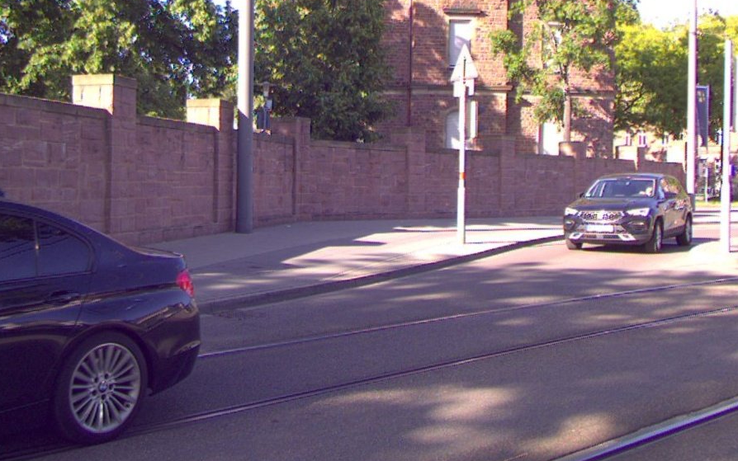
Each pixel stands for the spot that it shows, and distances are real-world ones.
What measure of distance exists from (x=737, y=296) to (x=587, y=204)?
6673 millimetres

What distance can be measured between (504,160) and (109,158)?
18.3 metres

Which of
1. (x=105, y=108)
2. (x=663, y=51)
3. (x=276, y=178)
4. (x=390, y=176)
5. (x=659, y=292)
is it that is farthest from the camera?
(x=663, y=51)

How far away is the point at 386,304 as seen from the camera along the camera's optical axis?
941 centimetres

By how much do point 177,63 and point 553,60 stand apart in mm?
18028

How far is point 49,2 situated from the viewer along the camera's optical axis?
121 ft

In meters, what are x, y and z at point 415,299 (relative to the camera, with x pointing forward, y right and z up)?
(10.06, 0.53, -0.80)

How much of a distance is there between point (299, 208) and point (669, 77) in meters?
49.8

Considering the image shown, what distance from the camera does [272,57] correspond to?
26.2 metres

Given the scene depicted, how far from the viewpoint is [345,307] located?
366 inches

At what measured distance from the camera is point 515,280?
11.9 meters

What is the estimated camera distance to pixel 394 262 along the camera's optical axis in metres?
12.9

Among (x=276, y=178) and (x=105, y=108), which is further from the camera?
(x=276, y=178)

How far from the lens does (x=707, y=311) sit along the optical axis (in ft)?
33.1

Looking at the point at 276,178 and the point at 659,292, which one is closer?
the point at 659,292

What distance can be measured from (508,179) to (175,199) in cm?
1630

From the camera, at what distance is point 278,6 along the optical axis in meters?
25.3

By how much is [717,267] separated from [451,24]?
31694mm

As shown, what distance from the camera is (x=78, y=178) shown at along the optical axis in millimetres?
11774

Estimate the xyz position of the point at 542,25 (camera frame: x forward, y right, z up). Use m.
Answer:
(40.26, 8.26, 9.56)

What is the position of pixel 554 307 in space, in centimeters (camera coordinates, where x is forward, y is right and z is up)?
(985, 209, -83)

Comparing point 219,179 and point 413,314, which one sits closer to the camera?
point 413,314

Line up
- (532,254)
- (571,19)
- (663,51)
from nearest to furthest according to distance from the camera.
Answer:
(532,254), (571,19), (663,51)
